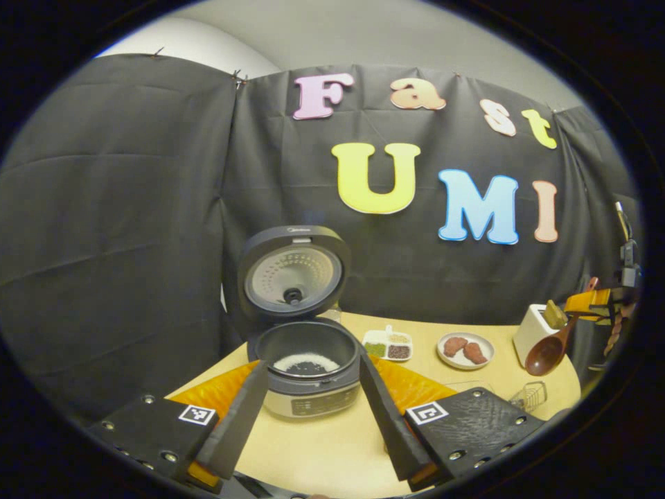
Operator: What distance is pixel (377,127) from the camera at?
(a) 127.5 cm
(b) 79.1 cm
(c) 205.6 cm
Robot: (b)
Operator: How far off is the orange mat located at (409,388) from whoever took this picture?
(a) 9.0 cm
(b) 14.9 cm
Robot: (a)
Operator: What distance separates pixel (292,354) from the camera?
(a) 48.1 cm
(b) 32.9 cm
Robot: (a)
